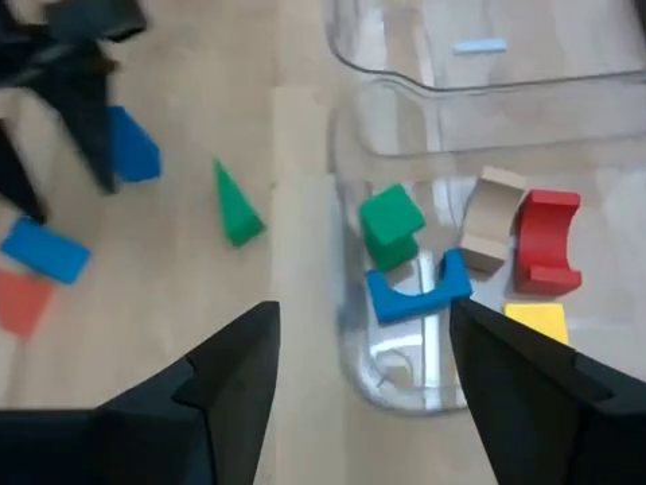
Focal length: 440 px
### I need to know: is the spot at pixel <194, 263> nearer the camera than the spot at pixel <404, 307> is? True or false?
False

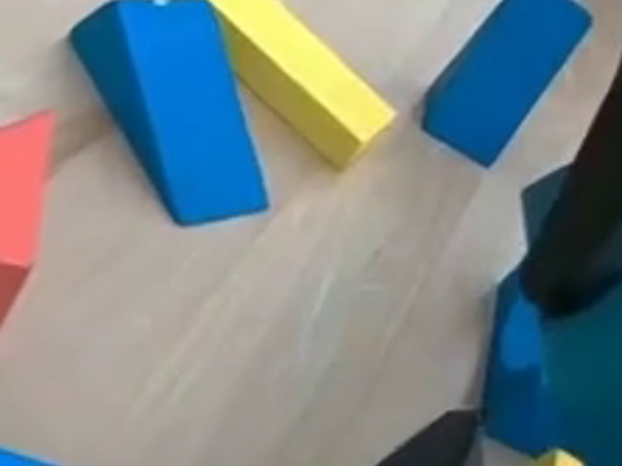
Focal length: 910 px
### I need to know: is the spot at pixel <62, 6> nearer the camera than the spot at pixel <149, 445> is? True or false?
False

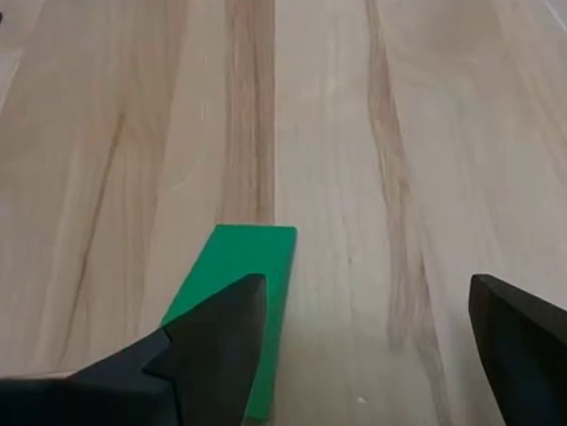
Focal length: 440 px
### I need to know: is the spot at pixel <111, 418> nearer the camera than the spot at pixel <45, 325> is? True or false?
True

